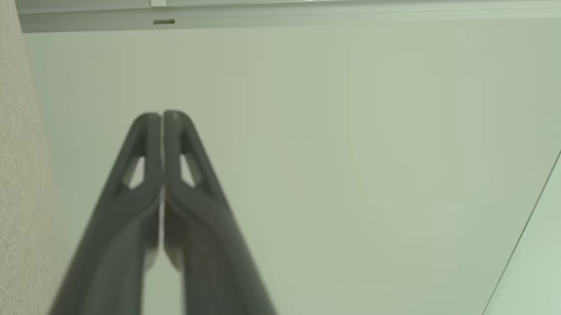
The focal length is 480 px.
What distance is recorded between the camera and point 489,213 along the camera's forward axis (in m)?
1.062

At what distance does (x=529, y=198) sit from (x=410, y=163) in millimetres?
255

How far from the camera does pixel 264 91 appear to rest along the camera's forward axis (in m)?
0.822

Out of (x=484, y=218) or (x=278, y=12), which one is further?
(x=484, y=218)

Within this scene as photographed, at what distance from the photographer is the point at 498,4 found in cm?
77.0

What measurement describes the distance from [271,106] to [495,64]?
1.153 feet

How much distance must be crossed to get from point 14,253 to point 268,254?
2.441 feet

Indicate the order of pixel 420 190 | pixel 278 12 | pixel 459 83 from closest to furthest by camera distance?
pixel 278 12, pixel 459 83, pixel 420 190

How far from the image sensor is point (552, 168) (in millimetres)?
1014

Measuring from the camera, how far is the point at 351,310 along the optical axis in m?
1.205

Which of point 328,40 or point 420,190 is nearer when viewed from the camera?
point 328,40

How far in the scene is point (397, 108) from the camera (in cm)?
87.8

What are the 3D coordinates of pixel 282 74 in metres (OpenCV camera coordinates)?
(0.006, -0.140, 0.806)

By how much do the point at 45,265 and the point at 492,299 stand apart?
1.049 meters

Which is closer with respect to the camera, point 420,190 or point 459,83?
point 459,83

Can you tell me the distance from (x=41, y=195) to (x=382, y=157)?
2.121ft

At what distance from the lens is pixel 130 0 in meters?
0.686

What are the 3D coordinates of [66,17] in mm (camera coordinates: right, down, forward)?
(-329, -223, 685)

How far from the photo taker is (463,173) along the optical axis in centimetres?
98.7

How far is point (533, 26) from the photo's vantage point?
819 millimetres

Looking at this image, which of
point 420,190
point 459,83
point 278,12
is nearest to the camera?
point 278,12

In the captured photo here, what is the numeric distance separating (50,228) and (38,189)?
0.056m

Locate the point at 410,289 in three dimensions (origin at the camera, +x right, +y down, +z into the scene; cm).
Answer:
(27.1, 27.9, 118.0)
